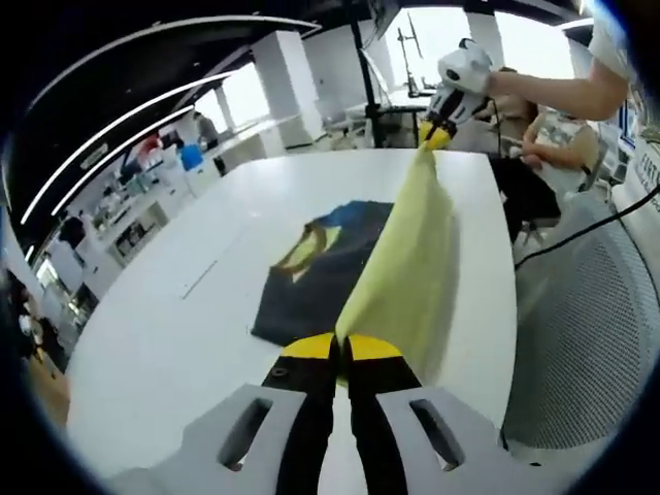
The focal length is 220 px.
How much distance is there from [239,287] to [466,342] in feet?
1.235

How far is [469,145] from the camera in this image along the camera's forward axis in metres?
1.332

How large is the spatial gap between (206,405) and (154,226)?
4.360m

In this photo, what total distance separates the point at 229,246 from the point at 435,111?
1.700 ft

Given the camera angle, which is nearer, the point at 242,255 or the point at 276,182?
the point at 242,255

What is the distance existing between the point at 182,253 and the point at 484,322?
744mm

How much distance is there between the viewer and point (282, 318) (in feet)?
0.970

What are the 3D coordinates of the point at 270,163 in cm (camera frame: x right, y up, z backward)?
(-32.4, 37.7, -96.1)

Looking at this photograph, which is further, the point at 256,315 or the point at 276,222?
the point at 276,222

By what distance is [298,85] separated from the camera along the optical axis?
3.286m

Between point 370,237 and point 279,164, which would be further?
point 279,164

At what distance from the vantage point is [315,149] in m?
3.711

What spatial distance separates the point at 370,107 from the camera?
0.805 m

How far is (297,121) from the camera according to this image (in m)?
3.388

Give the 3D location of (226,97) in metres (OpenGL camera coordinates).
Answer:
(-2.899, 3.745, -4.174)

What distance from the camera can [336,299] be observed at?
0.298 meters

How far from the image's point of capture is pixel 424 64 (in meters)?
2.323

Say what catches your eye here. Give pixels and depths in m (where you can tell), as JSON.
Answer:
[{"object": "yellow neckline", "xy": [302, 251], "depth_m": 0.400}, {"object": "white mesh panel", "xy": [589, 339]}, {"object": "yellow garment", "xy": [406, 263]}, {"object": "white table", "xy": [165, 339], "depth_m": 0.306}]
